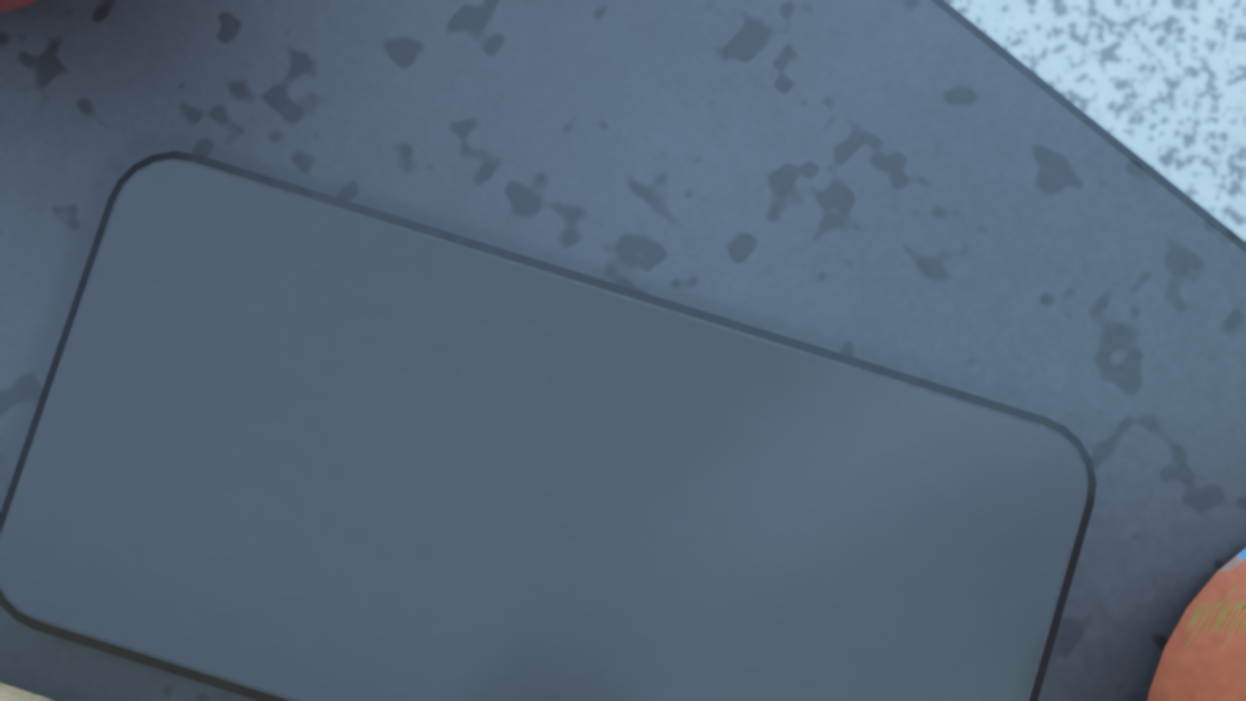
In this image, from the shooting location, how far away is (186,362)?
0.33 m

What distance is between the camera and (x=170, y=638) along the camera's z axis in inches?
12.97

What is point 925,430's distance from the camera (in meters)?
0.33

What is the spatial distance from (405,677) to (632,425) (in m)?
0.05

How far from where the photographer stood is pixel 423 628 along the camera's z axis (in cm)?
33.0

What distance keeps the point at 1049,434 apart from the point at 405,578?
98 millimetres

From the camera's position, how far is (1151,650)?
1.110 feet

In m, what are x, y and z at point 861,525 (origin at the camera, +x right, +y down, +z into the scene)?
(0.035, 0.026, 0.332)

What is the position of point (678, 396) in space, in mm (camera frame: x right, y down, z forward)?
(8, 7, 334)

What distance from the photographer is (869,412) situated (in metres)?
0.33

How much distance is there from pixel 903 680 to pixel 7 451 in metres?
0.14

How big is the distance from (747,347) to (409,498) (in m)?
0.06

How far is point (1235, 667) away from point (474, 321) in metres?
0.12

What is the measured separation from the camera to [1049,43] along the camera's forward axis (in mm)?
1193

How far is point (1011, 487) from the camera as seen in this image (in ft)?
1.09

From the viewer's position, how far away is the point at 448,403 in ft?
1.09

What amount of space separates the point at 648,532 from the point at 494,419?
0.03 metres

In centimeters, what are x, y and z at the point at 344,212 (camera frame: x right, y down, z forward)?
(-4.2, -2.1, 33.7)
